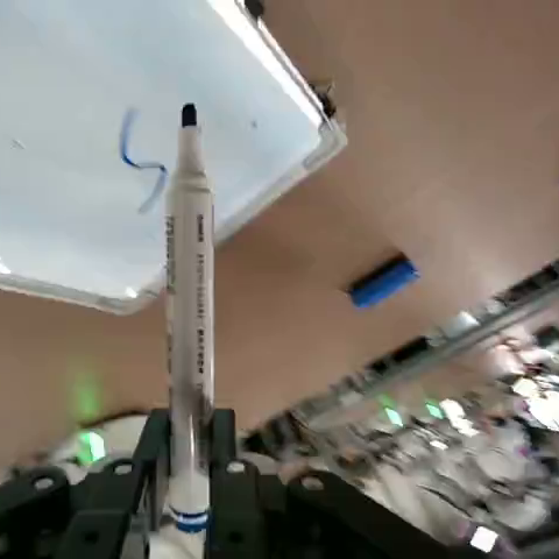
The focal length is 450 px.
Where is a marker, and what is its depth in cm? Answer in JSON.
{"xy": [192, 302], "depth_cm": 13.8}
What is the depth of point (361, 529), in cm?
8.6
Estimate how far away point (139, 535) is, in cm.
9.9
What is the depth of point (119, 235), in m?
0.408
